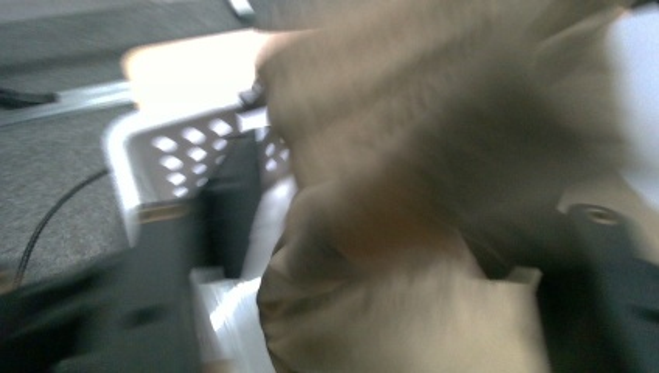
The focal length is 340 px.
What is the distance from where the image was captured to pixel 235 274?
82 mm

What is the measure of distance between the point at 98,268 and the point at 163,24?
145.0cm

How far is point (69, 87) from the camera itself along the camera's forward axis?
103.7cm

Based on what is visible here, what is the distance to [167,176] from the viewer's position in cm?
19.1

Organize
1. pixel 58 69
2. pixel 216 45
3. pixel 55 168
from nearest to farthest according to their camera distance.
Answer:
pixel 216 45 < pixel 55 168 < pixel 58 69

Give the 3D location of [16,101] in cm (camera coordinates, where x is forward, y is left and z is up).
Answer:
(98.9, 92.2, 24.9)

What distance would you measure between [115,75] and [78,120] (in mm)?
192

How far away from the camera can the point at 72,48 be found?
1.112 m

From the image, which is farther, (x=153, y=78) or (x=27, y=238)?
(x=27, y=238)

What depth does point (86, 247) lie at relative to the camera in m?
0.838

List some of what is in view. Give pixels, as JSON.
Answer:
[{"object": "cloth", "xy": [404, 156]}]

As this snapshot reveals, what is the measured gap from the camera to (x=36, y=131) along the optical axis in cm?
96.6

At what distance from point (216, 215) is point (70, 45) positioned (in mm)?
1417

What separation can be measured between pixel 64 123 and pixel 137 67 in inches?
36.48

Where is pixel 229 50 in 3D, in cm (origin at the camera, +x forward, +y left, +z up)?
(33.3, 9.8, 13.5)

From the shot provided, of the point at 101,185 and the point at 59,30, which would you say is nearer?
the point at 101,185

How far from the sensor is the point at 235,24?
131.7cm

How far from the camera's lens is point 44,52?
1.088 m
